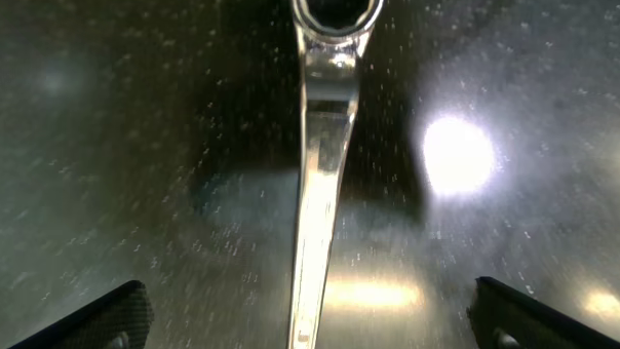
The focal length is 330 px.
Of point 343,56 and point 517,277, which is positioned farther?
point 517,277

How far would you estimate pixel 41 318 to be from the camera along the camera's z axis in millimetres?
138

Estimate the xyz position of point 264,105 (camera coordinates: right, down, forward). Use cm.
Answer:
(-1.4, -2.1, 10.0)

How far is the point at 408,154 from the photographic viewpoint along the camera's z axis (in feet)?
0.35

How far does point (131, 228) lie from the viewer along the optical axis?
4.67 inches

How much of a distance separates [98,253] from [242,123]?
7.8cm

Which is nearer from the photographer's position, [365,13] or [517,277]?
[365,13]

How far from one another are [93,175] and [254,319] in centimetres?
8.3

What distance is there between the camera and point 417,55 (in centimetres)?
9.4

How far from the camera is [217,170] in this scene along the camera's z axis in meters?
0.11

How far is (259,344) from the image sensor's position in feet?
0.47

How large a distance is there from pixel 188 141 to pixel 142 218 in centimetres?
3.6

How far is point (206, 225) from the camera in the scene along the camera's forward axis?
0.387ft

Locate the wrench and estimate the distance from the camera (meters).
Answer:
(320, 168), 0.097 meters

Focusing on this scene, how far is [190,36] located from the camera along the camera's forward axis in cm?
9.2

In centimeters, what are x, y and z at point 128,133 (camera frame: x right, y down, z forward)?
(-5.7, -1.3, 10.3)

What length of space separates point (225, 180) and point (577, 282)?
0.450 ft

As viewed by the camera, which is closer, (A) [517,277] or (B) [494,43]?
(B) [494,43]
